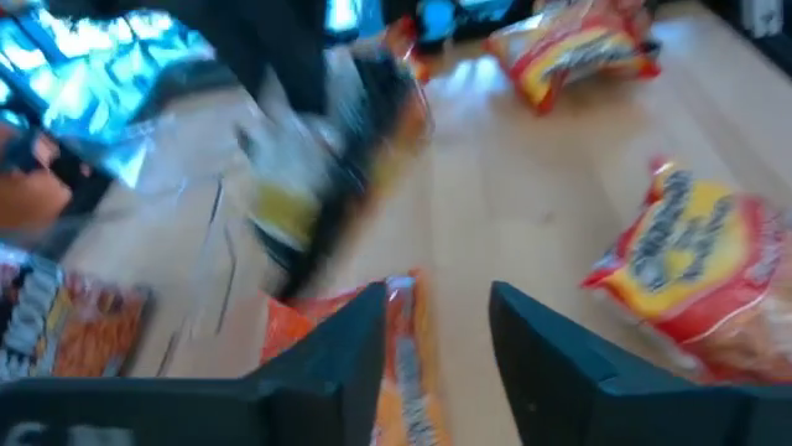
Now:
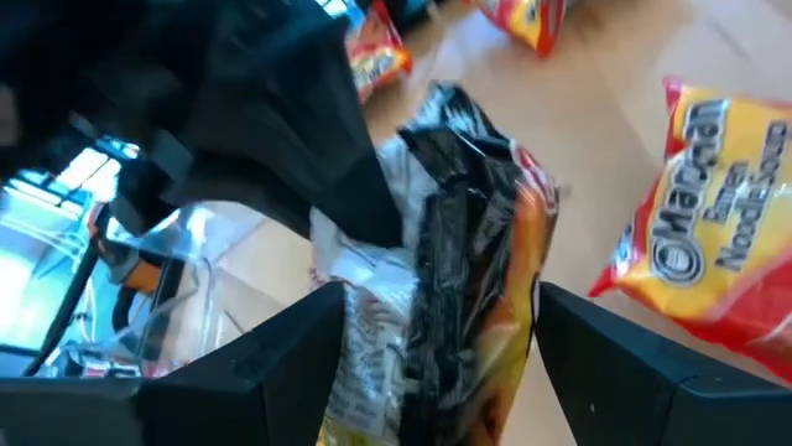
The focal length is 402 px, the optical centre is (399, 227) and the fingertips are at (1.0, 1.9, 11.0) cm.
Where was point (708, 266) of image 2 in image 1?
[671, 281]
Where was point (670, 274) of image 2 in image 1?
[642, 282]
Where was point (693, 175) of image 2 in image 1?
[668, 217]
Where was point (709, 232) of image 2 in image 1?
[675, 257]
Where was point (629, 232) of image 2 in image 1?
[614, 248]
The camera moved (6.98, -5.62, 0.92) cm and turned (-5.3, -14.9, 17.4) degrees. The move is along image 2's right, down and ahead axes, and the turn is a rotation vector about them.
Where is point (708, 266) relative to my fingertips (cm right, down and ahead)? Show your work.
Same point in image 1: (671, 281)
Lens distortion: small
With the camera's turn undone = (671, 281) rotated by (5.3, 14.9, -17.4) degrees = (859, 129)
Parallax in x = 859 - 708 = 151 px
Pixels from centre = 859 - 399 = 460 px
Depth = (focal length * move right - pixels from centre * move ahead) / parallax = (402 * 6.98 - 460 * 0.92) / 151 = (2805.96 - 423.2) / 151 = 2382.76 / 151 = 15.8 cm
Right of the camera: about 12.3 cm
Down from the camera: about 1.6 cm
Offset = (right, down, depth) - fingertips = (12.3, 1.6, 15.8) - (1.0, 1.9, 11.0) = (11.3, -0.3, 4.8) cm
Between the fingers? no
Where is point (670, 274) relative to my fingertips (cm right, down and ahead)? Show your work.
Same point in image 1: (642, 282)
Lens distortion: small
With the camera's turn undone = (642, 282) rotated by (5.3, 14.9, -17.4) degrees = (816, 142)
Parallax in x = 816 - 670 = 146 px
Pixels from centre = 816 - 399 = 417 px
Depth = (focal length * move right - pixels from centre * move ahead) / parallax = (402 * 6.98 - 417 * 0.92) / 146 = (2805.96 - 383.64) / 146 = 2422.32 / 146 = 16.6 cm
Right of the camera = (x - centre x) * depth / focal length = (670 - 399) * 16.6 / 402 = 11.2 cm
Down from the camera = (y - centre y) * depth / focal length = (274 - 227) * 16.6 / 402 = 1.9 cm
Offset = (right, down, depth) - fingertips = (11.2, 1.9, 16.6) - (1.0, 1.9, 11.0) = (10.2, 0.0, 5.6) cm
Between the fingers? no
